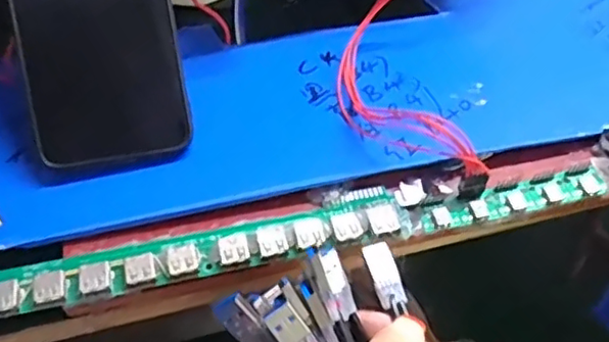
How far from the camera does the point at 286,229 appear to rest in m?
0.30

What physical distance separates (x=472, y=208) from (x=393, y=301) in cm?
6.9

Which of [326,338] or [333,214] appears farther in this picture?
[333,214]

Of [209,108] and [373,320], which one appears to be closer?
[373,320]

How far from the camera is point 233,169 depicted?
1.088 feet

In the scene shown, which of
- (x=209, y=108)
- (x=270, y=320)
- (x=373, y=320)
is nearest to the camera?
(x=270, y=320)

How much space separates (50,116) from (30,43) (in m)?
0.04

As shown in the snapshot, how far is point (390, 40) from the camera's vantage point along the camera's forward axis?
396mm

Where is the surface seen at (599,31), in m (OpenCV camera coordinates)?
(0.188, -0.089, 0.407)

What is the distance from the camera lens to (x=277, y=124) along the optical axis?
35.0 cm

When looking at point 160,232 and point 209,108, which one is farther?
point 209,108

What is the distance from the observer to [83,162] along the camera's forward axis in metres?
0.33

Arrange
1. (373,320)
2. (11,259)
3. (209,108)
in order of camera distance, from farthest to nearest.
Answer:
1. (209,108)
2. (11,259)
3. (373,320)

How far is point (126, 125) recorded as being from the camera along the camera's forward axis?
0.33 metres

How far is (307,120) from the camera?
35.0cm

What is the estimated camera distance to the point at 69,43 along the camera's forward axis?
1.061 feet

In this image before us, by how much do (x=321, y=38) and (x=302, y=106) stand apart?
6.2 centimetres

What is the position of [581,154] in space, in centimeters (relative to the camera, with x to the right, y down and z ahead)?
(14.9, -0.9, 34.3)

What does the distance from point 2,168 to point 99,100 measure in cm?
6.3

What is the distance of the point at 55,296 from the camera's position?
11.13 inches

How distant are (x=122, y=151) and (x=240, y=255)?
89mm

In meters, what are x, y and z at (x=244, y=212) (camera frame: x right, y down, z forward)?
(-0.030, 0.021, 0.321)

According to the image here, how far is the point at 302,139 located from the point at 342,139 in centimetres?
2.1
